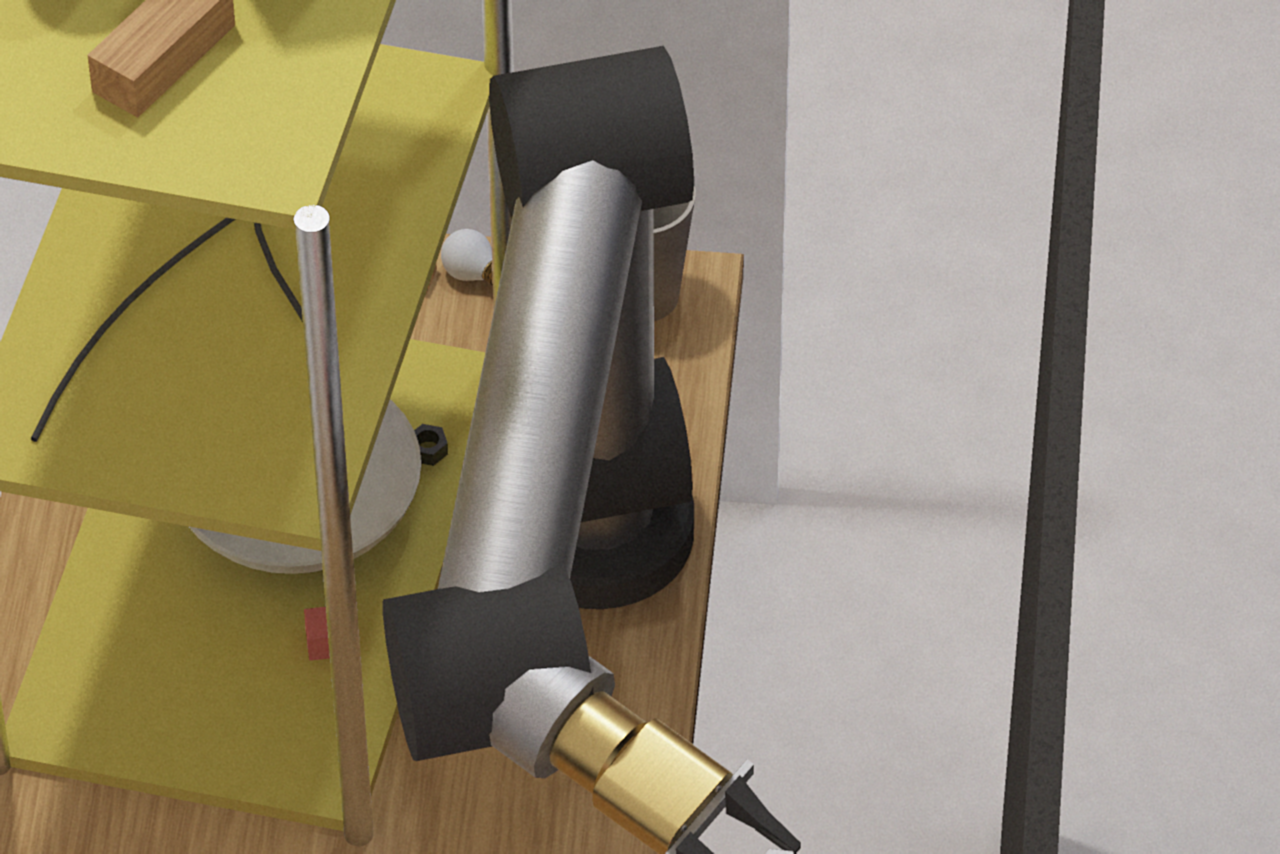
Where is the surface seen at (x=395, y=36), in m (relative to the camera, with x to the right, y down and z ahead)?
(-0.196, -0.314, 4.442)

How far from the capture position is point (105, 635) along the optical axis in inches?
152.19

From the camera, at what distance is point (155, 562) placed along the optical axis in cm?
390.6

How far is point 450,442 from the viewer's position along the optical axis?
3.973 metres

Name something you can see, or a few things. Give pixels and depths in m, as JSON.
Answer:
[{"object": "bulb", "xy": [467, 256], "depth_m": 4.057}]

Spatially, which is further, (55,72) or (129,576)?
(129,576)

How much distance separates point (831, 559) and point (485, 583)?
4.618 feet

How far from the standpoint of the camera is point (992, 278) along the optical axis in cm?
503.2

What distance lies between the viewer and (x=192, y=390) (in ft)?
11.809

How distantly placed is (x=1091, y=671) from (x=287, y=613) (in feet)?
3.561

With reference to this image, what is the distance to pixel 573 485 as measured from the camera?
11.456 ft

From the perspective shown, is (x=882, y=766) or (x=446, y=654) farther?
(x=882, y=766)

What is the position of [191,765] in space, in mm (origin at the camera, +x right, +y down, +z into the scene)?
(-308, 232, 3795)

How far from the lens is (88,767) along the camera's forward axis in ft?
12.450

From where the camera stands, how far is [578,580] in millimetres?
3869

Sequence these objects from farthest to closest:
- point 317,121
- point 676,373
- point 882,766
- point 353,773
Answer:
point 882,766 → point 676,373 → point 353,773 → point 317,121

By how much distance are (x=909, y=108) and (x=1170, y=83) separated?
247mm

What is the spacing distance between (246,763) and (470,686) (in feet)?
1.376
